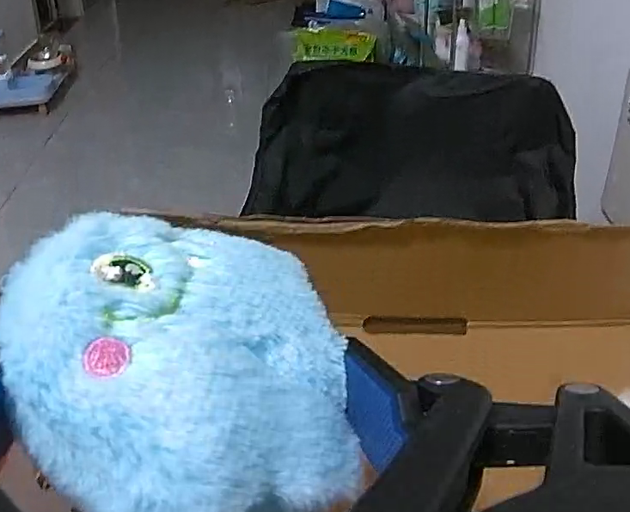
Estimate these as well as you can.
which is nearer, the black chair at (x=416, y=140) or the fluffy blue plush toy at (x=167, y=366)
The fluffy blue plush toy.
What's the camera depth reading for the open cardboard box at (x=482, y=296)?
Approximately 34 cm.
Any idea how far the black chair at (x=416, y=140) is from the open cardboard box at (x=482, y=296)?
Approximately 68 cm.
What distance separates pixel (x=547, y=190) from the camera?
Approximately 95 cm.
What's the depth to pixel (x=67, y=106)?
Approximately 245 cm.
